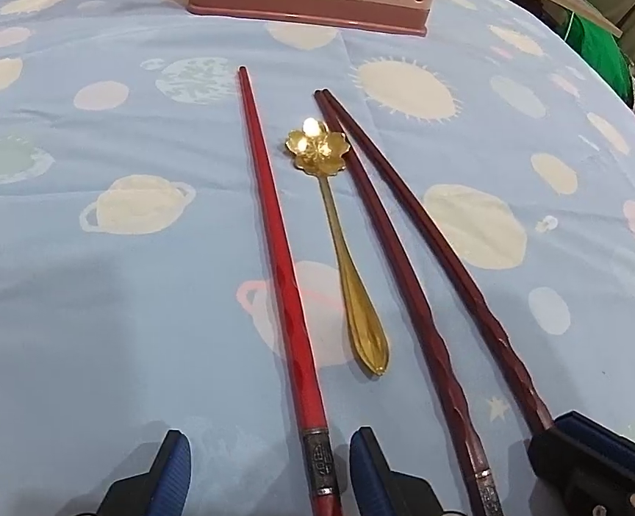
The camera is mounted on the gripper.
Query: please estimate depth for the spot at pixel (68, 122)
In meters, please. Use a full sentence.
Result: The spot at pixel (68, 122) appears at a camera distance of 0.193m.
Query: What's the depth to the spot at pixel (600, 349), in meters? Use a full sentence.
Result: The range from the camera to the spot at pixel (600, 349) is 0.175m.
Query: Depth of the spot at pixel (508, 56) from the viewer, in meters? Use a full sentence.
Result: The z-distance from the camera to the spot at pixel (508, 56) is 0.355m.
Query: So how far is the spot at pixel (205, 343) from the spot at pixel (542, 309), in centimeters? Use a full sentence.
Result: The direct distance between the spot at pixel (205, 343) and the spot at pixel (542, 309) works out to 14.2cm.
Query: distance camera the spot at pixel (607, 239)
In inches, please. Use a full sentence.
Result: The camera sees the spot at pixel (607, 239) at a depth of 8.8in.
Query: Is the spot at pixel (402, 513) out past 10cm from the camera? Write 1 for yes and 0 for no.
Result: 0
